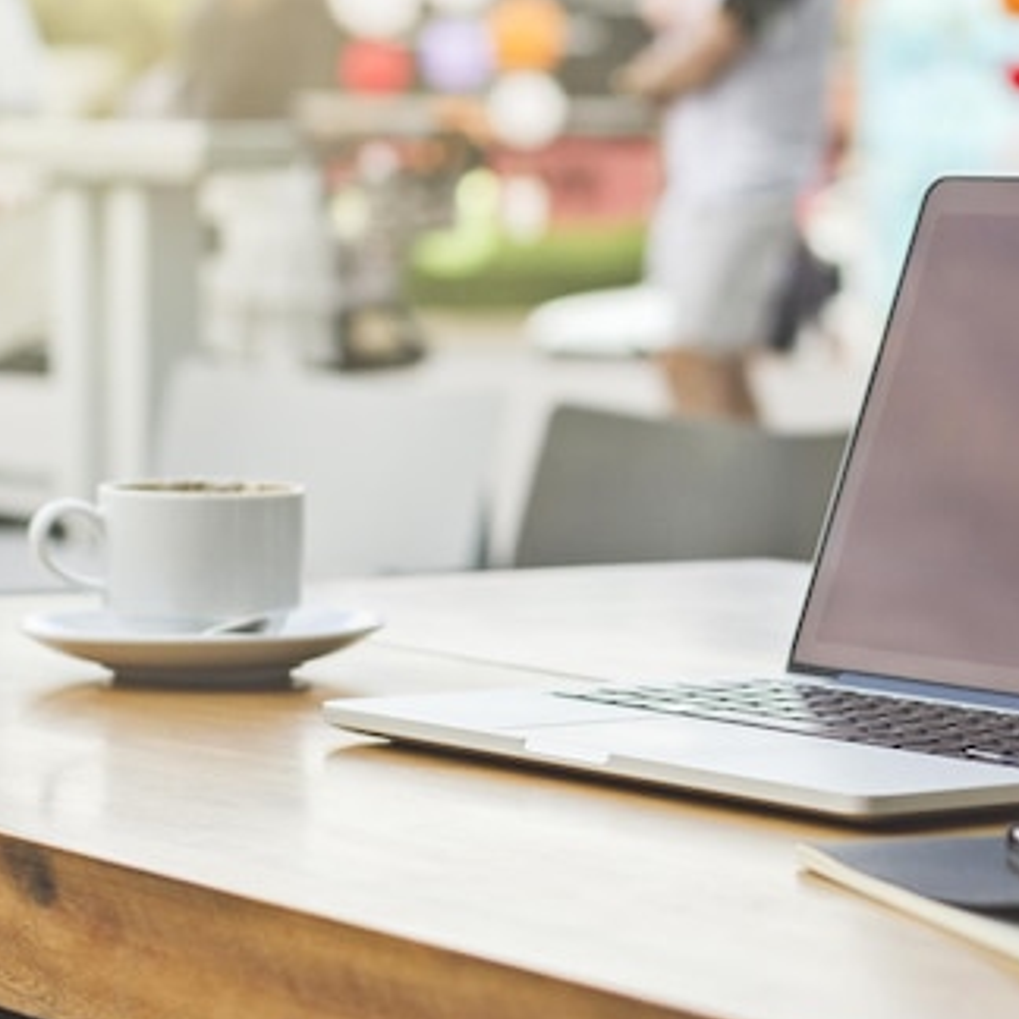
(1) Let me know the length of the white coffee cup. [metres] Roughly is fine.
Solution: Around 0.1 m, longest side.
